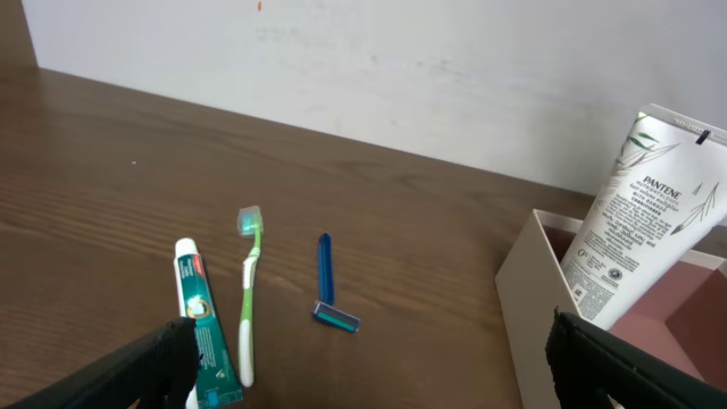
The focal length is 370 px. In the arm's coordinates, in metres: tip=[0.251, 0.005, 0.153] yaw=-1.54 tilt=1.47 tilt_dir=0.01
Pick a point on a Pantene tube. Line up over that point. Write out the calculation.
Pantene tube: pixel (660, 206)
Spot straight below the gripper: below the picture
Offset right in the picture ≈ 0.190 m
Offset up in the picture ≈ 0.131 m
Picture right, in the arm's axes = (cos(yaw), sin(yaw)) = (cos(-1.54), sin(-1.54)) = (0.031, -1.000)
Picture up, in the arm's axes = (-sin(yaw), cos(yaw)) = (1.000, 0.031)
Move = offset right × picture right + offset up × picture up = 0.190 × (0.031, -1.000) + 0.131 × (1.000, 0.031) = (0.137, -0.186) m
Target = tip + move = (0.251, 0.005) + (0.137, -0.186) = (0.388, -0.181) m
Length of the move = √(0.137² + (-0.186)²) = 0.231 m
Lined up before moving (within 0.02 m)? 0.231 ≥ 0.02, so no
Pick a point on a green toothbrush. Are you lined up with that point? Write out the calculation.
Green toothbrush: pixel (251, 217)
Spot straight below the gripper: below the picture
Offset right in the picture ≈ -0.082 m
Offset up in the picture ≈ 0.244 m
Picture right, in the arm's axes = (cos(yaw), sin(yaw)) = (cos(-1.54), sin(-1.54)) = (0.031, -1.000)
Picture up, in the arm's axes = (-sin(yaw), cos(yaw)) = (1.000, 0.031)
Move = offset right × picture right + offset up × picture up = -0.082 × (0.031, -1.000) + 0.244 × (1.000, 0.031) = (0.241, 0.090) m
Target = tip + move = (0.251, 0.005) + (0.241, 0.090) = (0.492, 0.095) m
Length of the move = √(0.241² + 0.090²) = 0.257 m
Lined up (within 0.02 m)? 0.257 ≥ 0.02, so no
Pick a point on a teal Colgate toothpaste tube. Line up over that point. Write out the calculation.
Teal Colgate toothpaste tube: pixel (218, 391)
Spot straight below the gripper: below the picture
Offset right in the picture ≈ -0.056 m
Offset up in the picture ≈ 0.070 m
Picture right, in the arm's axes = (cos(yaw), sin(yaw)) = (cos(-1.54), sin(-1.54)) = (0.031, -1.000)
Picture up, in the arm's axes = (-sin(yaw), cos(yaw)) = (1.000, 0.031)
Move = offset right × picture right + offset up × picture up = -0.056 × (0.031, -1.000) + 0.070 × (1.000, 0.031) = (0.068, 0.058) m
Target = tip + move = (0.251, 0.005) + (0.068, 0.058) = (0.319, 0.063) m
Length of the move = √(0.068² + 0.058²) = 0.089 m
Lined up before moving (within 0.02 m)? 0.089 ≥ 0.02, so no
